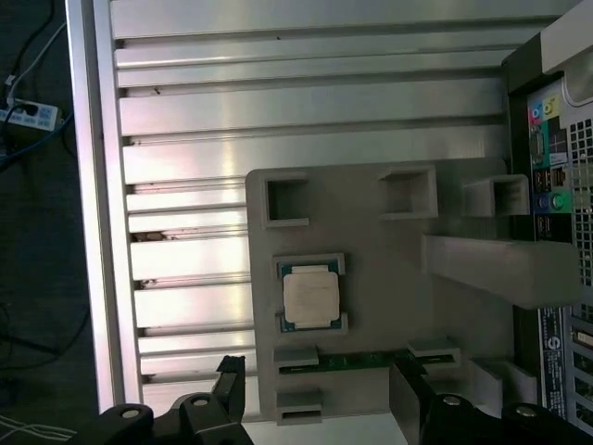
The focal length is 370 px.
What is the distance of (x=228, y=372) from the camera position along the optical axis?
5.11 inches

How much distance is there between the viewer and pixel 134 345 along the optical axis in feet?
0.99

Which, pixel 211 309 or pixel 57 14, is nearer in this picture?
pixel 211 309

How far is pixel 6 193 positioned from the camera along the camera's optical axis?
1097 mm

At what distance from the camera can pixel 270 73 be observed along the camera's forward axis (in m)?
0.30

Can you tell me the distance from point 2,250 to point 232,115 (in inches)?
46.36

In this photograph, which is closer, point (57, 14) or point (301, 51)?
point (301, 51)

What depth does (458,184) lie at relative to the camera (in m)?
0.30

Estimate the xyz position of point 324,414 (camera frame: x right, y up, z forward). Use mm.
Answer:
(24, -157, 304)

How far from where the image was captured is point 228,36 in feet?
0.99

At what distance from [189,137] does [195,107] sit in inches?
1.00

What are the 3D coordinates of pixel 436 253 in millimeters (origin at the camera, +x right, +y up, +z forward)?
(106, -20, 276)

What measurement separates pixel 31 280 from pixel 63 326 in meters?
0.17

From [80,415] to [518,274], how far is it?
1358 mm

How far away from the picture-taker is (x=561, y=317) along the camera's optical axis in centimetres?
29.3

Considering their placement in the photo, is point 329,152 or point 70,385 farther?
point 70,385

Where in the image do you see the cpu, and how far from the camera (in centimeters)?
[309,297], 28.5 centimeters

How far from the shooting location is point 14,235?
110.3 centimetres

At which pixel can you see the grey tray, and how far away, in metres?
[389,232], 0.301 metres
